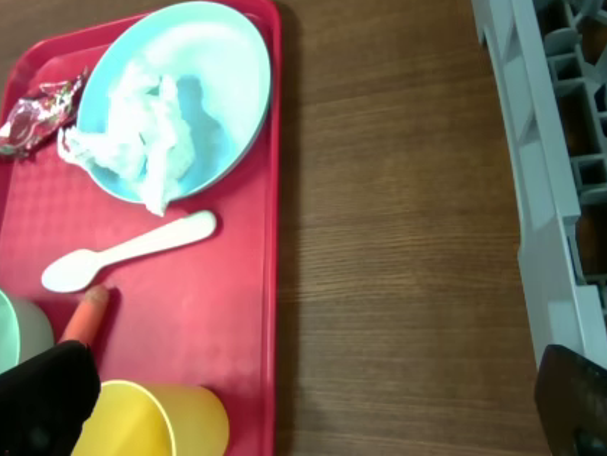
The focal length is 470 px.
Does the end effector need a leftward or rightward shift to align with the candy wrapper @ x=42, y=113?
I'd say left.
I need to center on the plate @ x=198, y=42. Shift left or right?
Easy: left.
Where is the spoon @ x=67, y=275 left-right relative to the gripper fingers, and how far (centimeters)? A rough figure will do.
20 cm left, roughly.
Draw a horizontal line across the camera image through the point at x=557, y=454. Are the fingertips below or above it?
The fingertips appear above the point at x=557, y=454 in the camera image.
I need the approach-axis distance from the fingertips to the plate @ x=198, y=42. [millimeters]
364 mm in the pointing direction.
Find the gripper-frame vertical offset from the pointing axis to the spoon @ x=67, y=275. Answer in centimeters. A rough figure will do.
You'd move 15 cm down.
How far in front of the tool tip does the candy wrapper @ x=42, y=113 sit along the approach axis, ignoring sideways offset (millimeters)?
Still 362 mm.
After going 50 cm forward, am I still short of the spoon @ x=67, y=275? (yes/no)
no
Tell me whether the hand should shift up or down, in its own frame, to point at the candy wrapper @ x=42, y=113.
Go down.
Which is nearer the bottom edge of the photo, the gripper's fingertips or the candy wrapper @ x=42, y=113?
The gripper's fingertips are nearer the bottom of the photo than the candy wrapper @ x=42, y=113.
